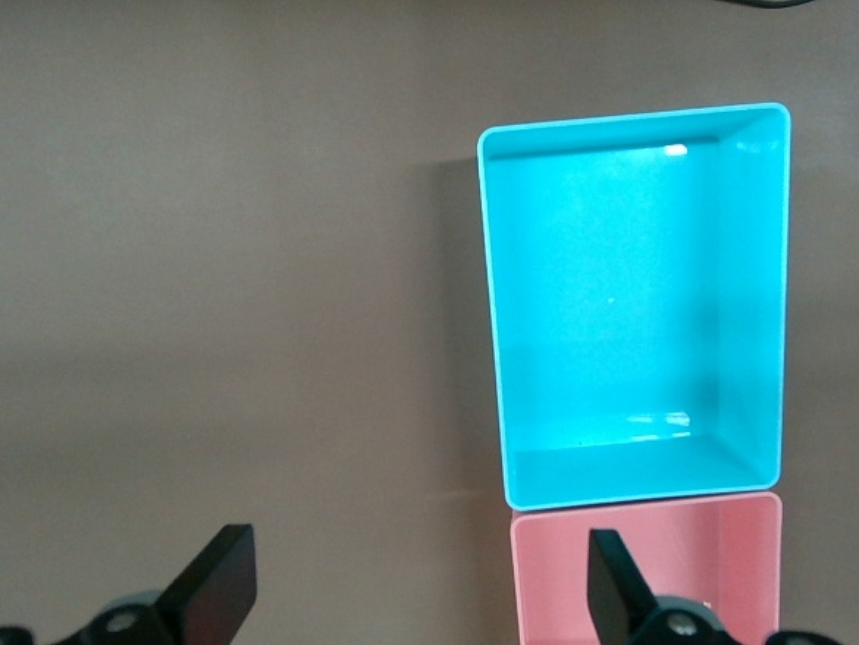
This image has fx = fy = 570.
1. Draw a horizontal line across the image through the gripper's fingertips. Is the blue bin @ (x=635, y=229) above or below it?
above
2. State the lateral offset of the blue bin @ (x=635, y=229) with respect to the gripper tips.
right: 0.178 m
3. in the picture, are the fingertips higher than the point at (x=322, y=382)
no
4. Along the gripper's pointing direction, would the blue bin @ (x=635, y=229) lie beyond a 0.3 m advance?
yes
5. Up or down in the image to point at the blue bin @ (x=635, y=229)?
up
